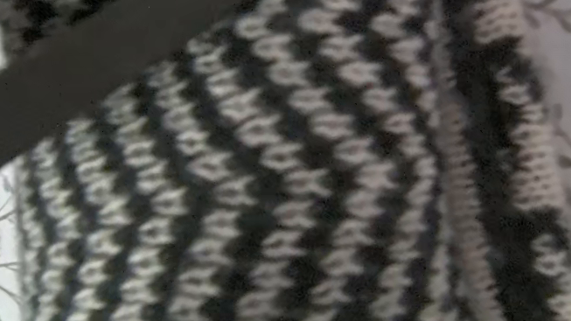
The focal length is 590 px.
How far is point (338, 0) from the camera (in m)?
0.10
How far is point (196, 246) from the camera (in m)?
0.09
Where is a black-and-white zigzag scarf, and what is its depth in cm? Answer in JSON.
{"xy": [302, 296], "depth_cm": 9.4}
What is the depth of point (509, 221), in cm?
12.0
